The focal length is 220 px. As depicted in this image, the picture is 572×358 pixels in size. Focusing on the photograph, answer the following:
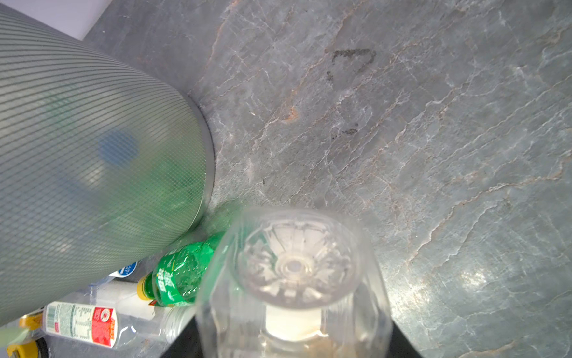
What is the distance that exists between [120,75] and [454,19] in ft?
0.968

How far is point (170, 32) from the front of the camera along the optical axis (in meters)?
0.296

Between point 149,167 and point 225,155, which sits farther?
point 225,155

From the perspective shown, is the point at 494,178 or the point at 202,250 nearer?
the point at 494,178

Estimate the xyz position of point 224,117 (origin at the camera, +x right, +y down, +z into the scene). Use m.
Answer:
(-0.076, -0.072, 0.271)

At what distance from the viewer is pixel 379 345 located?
0.075 metres

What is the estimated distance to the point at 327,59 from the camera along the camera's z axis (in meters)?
0.224

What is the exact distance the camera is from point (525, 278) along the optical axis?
17.8cm

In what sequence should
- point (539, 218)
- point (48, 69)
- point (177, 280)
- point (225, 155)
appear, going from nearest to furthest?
point (48, 69) < point (539, 218) < point (177, 280) < point (225, 155)

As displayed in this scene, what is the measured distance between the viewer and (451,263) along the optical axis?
0.640 ft

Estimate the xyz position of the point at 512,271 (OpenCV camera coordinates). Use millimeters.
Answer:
(186, 70, 181)

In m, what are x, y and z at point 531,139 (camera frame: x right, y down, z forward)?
(0.196, -0.029, 0.172)

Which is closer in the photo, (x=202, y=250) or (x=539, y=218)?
(x=539, y=218)

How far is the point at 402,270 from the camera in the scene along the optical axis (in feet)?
0.687

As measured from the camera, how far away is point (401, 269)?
20.9 cm

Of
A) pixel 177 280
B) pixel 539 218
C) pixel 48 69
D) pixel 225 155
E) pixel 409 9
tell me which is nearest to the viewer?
pixel 48 69

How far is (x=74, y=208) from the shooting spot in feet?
0.492

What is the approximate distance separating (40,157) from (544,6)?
366 mm

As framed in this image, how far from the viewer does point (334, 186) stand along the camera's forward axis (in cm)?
22.8

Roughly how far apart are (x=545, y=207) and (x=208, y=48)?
14.42 inches

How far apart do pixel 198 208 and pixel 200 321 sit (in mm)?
209

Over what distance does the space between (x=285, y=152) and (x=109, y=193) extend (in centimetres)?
16.0

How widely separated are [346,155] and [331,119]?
38 millimetres
